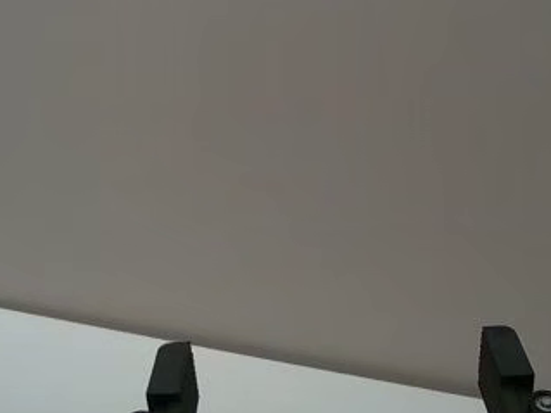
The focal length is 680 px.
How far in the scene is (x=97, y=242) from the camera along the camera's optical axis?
46.9 centimetres

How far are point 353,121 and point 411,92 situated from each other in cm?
3.7

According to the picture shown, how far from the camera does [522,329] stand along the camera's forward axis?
16.65 inches

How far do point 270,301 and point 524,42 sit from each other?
230 millimetres

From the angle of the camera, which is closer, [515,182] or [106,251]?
[515,182]

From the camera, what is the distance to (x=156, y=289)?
18.62 inches

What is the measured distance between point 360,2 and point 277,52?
5.5 cm

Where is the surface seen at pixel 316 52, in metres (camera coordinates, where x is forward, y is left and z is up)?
(0.371, -0.023, 0.085)

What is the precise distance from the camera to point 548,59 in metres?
0.340

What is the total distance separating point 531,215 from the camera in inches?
15.18

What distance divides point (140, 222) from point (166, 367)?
0.996 feet

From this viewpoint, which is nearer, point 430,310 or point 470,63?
point 470,63

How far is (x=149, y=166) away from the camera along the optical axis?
1.418 ft

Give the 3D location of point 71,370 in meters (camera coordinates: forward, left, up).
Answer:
(0.444, 0.129, -0.104)

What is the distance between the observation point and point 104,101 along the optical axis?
1.386ft

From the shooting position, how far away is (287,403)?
16.58 inches

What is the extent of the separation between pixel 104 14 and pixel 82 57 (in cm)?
3.2

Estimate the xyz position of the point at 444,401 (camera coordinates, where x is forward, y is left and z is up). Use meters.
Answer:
(0.423, -0.106, -0.122)

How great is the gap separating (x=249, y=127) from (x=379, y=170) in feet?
0.263

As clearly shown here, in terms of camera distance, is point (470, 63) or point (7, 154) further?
point (7, 154)

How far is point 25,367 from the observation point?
444 mm
